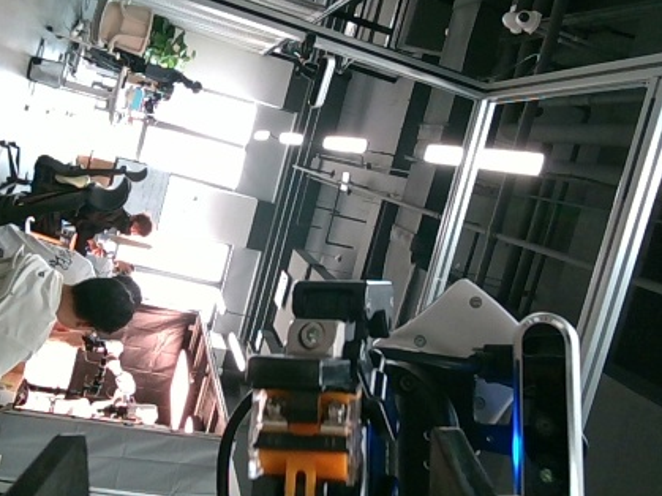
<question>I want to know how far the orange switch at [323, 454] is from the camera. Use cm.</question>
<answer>Roughly 26.7cm.</answer>
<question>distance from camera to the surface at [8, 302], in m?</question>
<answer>Somewhere near 1.836m.</answer>
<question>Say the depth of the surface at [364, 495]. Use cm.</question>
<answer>Depth: 29.1cm.</answer>
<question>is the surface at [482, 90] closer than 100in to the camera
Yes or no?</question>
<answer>Yes.</answer>
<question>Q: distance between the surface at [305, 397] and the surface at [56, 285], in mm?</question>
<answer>My estimate is 1926mm.</answer>
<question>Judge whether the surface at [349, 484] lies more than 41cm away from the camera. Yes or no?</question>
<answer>No.</answer>
